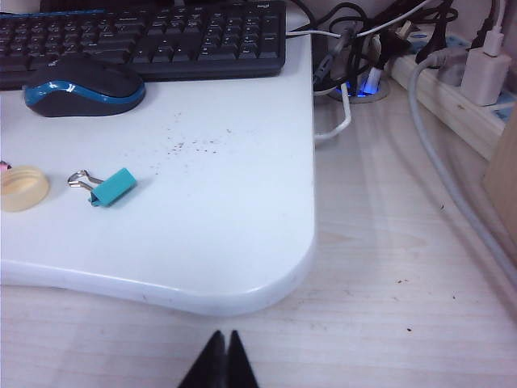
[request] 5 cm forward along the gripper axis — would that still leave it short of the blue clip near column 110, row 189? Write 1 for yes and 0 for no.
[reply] 1
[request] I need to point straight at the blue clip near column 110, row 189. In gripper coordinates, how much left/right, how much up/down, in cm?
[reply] left by 9 cm, down by 3 cm
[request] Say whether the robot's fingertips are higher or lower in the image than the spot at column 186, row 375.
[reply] higher
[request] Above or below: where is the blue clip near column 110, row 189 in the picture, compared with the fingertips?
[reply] above
